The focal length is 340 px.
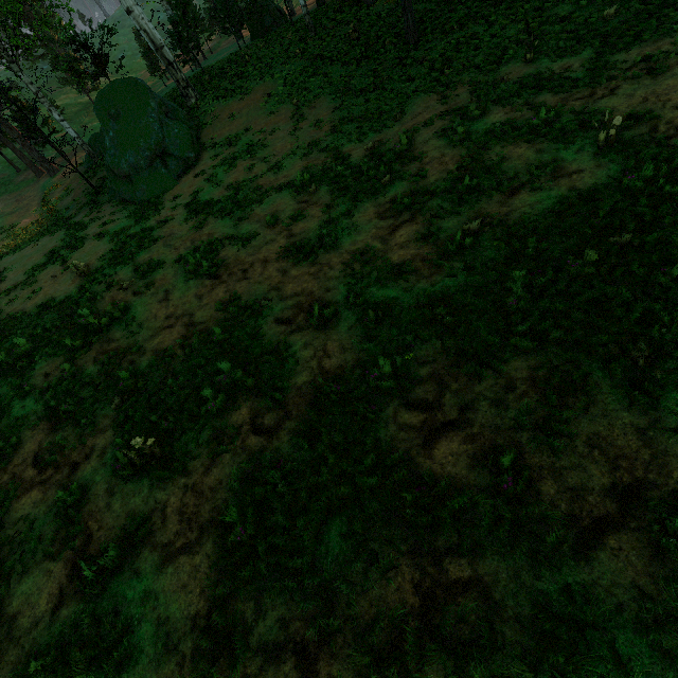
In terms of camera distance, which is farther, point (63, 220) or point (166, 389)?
point (63, 220)

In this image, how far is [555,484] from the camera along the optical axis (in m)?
4.34

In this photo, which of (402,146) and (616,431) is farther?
(402,146)

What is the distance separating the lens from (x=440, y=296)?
7.02 meters

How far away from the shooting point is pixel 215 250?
40.5 feet

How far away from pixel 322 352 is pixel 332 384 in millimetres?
1145

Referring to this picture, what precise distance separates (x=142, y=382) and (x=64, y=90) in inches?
2963

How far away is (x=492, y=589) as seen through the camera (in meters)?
3.92

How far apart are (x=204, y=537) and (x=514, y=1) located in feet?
74.2

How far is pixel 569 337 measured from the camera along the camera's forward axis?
18.1 feet

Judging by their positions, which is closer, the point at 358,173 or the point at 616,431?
the point at 616,431

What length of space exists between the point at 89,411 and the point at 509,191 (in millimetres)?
12153

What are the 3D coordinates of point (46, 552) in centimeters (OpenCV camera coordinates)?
(-547, 399, 634)

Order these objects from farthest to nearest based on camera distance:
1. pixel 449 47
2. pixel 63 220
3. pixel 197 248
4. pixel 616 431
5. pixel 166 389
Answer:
pixel 63 220 → pixel 449 47 → pixel 197 248 → pixel 166 389 → pixel 616 431

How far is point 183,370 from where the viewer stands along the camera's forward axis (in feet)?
28.9

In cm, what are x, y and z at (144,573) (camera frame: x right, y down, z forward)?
(-315, 380, 550)

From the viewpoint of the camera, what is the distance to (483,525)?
4340 mm

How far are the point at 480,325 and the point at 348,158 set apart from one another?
1020 centimetres

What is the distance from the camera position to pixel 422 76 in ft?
49.5

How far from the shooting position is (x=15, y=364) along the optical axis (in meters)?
10.8

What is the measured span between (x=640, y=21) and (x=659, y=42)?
1905mm

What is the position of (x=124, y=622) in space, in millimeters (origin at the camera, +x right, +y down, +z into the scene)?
(-3174, 4193, 5016)

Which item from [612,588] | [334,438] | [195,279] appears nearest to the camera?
[612,588]
